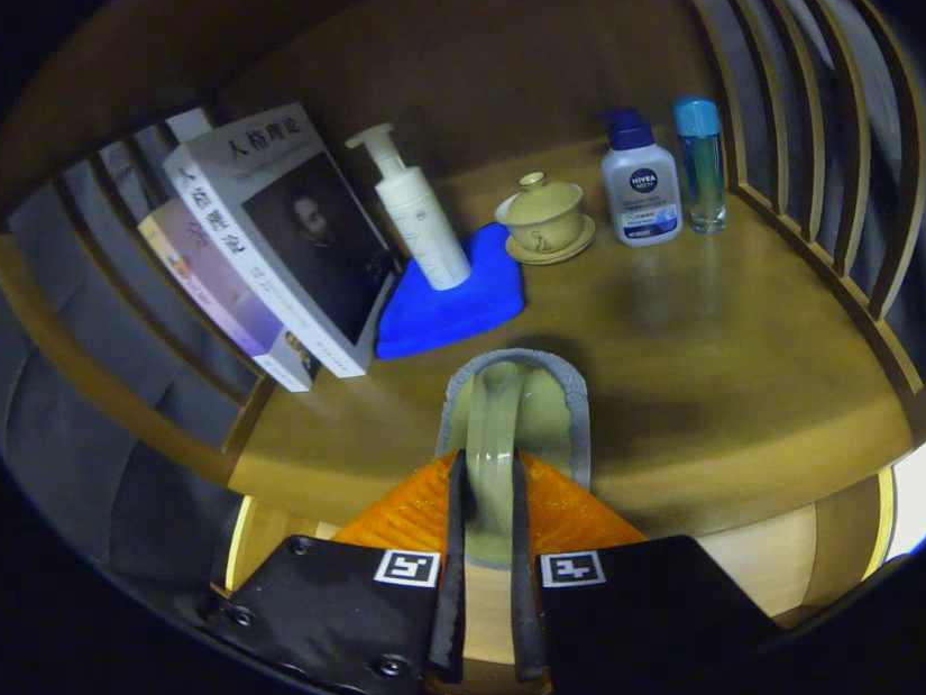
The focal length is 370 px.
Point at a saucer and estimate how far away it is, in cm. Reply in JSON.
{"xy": [575, 247], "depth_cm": 30.9}
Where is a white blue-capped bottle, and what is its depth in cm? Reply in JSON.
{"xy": [640, 166], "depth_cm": 24.4}
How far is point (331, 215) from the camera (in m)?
0.303
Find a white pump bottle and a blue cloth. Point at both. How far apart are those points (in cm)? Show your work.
White pump bottle: at (405, 191), depth: about 27.0 cm
Blue cloth: at (430, 318), depth: about 29.3 cm
Gap across the image: about 11.6 cm
Depth gap = 29.3 - 27.0 = 2.3 cm
Distance = sqrt(gap across the image^2 + depth gap^2) = sqrt(11.6^2 + 2.3^2) = 11.8 cm
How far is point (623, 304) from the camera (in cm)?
26.2
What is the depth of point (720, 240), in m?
0.273
